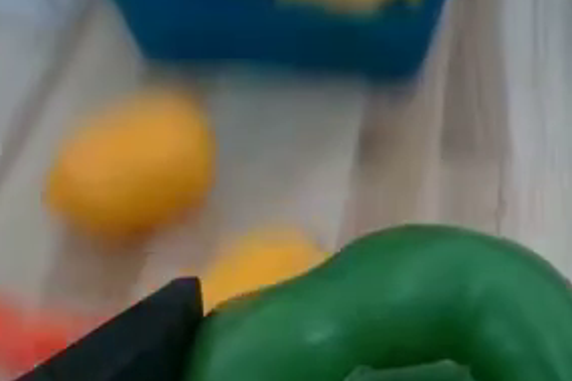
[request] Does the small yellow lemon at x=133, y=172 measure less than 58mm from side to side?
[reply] no
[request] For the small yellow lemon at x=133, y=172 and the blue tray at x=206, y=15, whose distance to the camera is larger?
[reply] the blue tray
